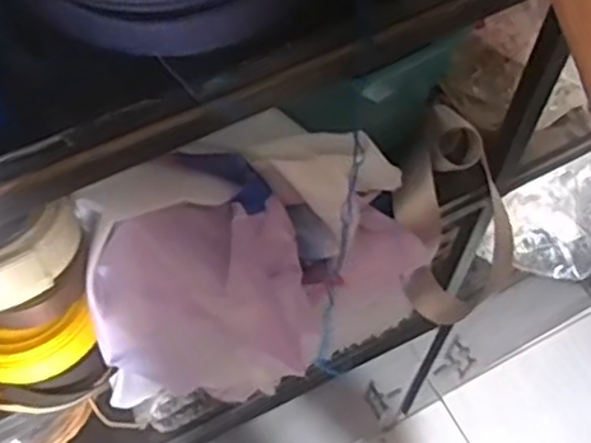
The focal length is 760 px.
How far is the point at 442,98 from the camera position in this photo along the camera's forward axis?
0.625 metres

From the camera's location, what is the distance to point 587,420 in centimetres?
146.5

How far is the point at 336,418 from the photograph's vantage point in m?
1.439

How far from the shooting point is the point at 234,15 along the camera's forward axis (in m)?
0.359

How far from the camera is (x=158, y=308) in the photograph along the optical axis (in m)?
0.490

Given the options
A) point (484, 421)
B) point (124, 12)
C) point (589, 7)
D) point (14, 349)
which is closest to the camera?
point (589, 7)

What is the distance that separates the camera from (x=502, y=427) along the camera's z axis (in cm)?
147.9

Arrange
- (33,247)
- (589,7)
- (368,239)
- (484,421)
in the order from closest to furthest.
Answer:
(589,7), (33,247), (368,239), (484,421)

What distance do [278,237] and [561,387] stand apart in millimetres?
1127

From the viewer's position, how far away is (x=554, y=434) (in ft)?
4.827

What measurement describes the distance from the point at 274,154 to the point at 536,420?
45.75 inches

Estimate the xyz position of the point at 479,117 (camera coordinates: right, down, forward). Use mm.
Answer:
(145, -82, 598)

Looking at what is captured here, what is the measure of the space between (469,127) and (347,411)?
0.940m

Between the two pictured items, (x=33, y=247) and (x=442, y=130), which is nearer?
(x=33, y=247)

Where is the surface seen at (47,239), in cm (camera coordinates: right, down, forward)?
(-14.6, 1.1, 45.6)

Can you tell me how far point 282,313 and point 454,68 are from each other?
26.1 centimetres

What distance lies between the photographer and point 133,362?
526mm

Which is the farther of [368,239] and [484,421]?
[484,421]

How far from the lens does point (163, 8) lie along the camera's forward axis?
350 millimetres

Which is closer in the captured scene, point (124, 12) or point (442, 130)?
point (124, 12)

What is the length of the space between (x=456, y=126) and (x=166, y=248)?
10.71 inches

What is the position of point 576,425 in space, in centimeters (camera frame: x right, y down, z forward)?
(54.5, 39.7, 146.8)

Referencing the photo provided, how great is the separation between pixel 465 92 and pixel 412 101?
44mm
